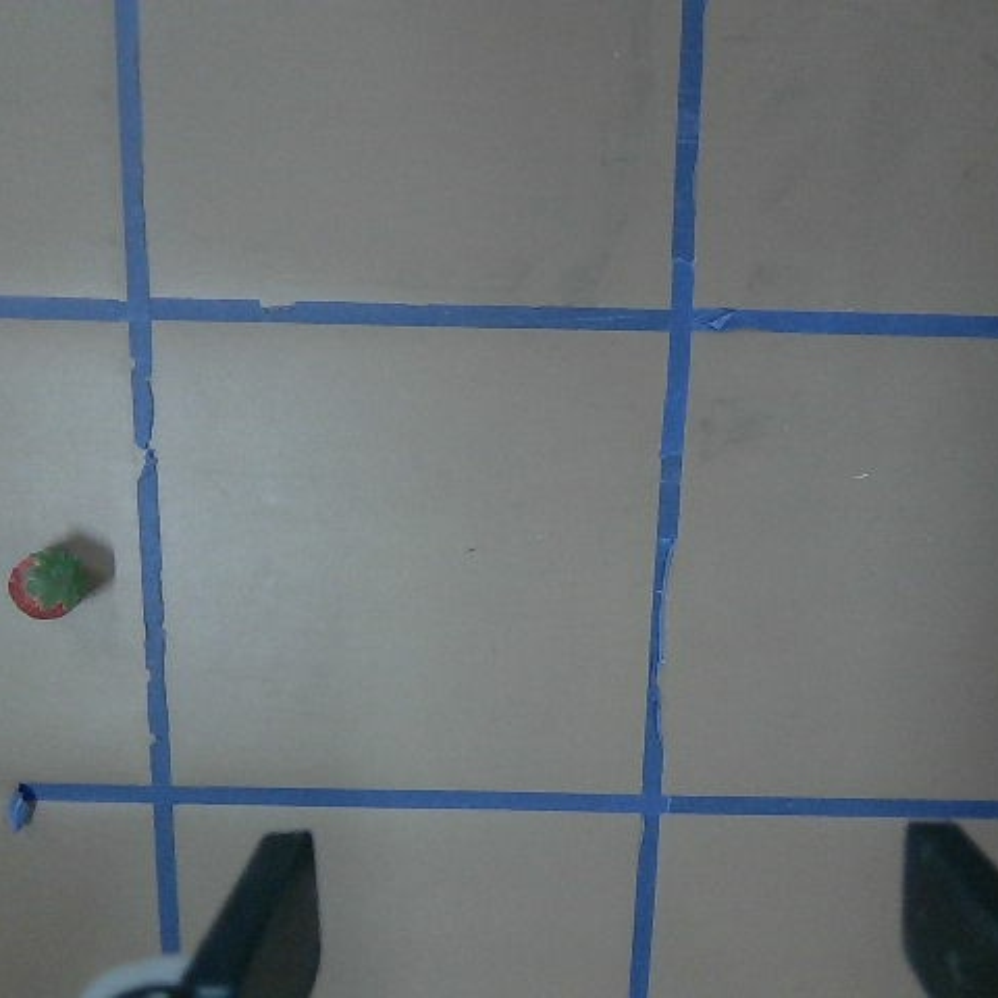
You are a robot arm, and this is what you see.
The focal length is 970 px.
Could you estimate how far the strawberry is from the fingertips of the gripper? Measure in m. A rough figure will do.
0.35

